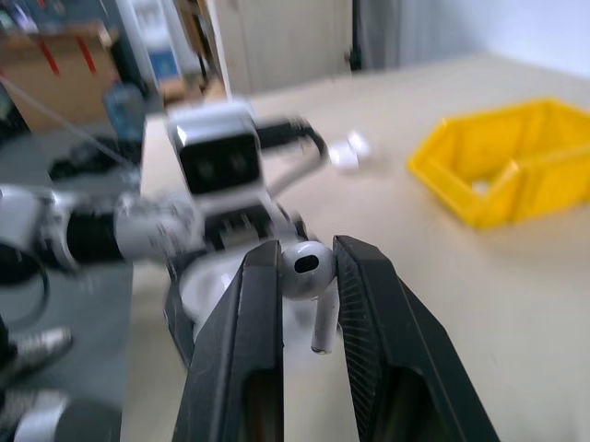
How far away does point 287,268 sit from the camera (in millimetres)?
97

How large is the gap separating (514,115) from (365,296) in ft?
1.407

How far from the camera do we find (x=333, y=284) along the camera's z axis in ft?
0.334

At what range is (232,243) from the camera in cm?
20.0

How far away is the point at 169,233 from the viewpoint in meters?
0.277

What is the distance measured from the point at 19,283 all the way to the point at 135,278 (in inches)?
3.56

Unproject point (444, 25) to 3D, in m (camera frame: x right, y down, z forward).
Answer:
(0.401, -0.511, 0.940)

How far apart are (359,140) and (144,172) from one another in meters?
0.310

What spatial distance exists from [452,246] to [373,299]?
11.69 inches

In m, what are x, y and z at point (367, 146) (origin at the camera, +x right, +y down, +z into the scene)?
(0.097, -0.094, 0.461)

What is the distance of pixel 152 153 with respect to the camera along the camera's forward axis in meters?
0.578

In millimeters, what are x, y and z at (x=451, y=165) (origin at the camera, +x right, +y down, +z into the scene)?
(183, -64, 413)

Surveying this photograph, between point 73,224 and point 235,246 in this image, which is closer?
point 235,246

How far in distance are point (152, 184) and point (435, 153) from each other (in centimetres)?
36.4

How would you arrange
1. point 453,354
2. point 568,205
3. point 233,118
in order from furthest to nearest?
1. point 568,205
2. point 233,118
3. point 453,354

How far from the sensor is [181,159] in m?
0.188

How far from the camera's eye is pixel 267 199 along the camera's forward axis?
0.732ft

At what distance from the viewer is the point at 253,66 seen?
3.665 feet

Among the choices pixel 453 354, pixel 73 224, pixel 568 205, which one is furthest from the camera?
pixel 568 205

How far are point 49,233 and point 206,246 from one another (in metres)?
0.160

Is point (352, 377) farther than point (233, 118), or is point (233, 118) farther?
point (233, 118)

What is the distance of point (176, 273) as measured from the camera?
7.37 inches

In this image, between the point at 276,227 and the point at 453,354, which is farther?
the point at 276,227
